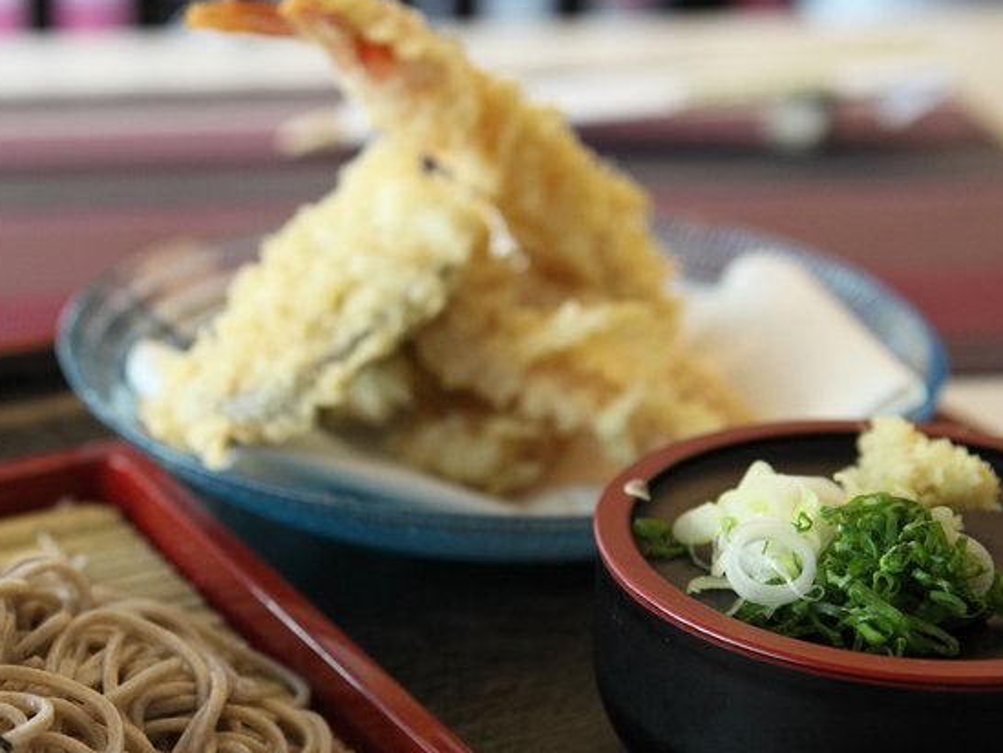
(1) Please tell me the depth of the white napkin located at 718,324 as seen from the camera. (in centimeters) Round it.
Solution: Estimated at 66 centimetres.
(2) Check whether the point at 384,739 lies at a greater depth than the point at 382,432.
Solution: Nope.
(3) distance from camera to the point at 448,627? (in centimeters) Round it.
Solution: Maybe 58 centimetres.
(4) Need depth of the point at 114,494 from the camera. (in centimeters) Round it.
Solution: I'd say 60 centimetres.
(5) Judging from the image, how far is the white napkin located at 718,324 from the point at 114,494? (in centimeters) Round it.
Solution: 16 centimetres
